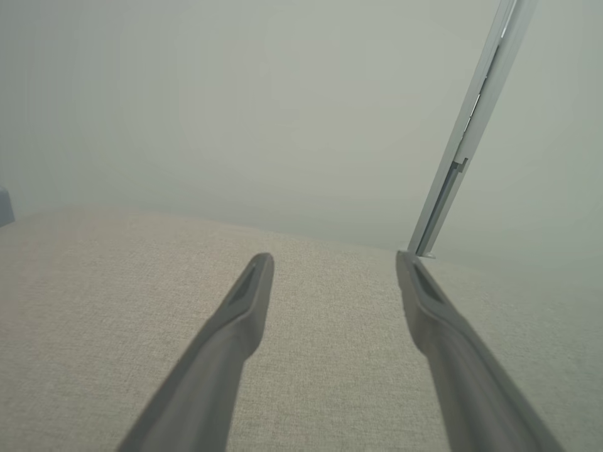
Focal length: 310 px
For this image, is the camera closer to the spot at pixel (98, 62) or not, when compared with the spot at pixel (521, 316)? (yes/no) No.
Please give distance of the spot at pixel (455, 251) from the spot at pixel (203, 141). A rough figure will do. Approximately 68 cm.
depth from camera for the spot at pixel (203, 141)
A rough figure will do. Approximately 68 cm.
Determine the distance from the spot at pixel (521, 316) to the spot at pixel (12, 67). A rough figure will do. Approximately 94 cm.
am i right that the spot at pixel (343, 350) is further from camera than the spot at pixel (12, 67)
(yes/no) No.
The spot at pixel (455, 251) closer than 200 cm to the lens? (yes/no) Yes.
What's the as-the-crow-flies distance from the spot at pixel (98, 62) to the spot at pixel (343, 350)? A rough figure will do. Approximately 68 cm.
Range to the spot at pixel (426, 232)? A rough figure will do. Approximately 79 cm.
